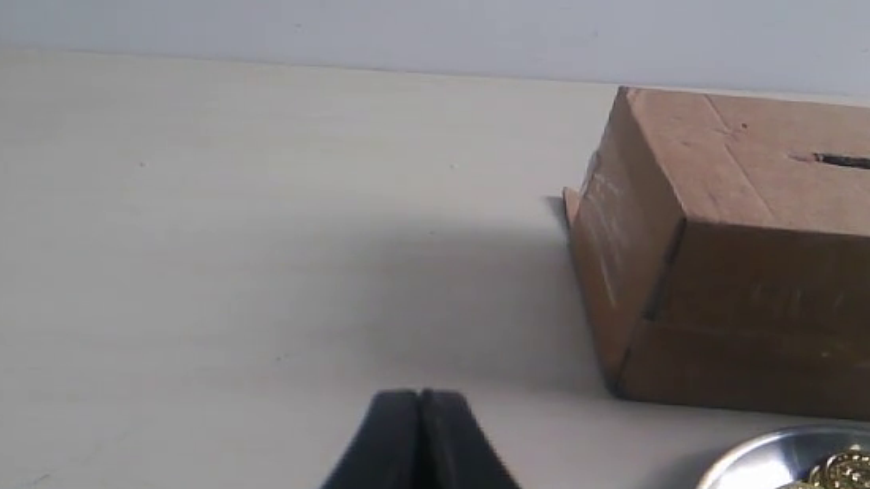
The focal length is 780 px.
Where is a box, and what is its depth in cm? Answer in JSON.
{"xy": [748, 235], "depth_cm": 31.6}
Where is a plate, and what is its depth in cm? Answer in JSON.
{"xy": [777, 458], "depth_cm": 34.0}
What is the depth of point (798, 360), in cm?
35.6
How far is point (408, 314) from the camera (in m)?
0.410
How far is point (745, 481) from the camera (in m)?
0.329
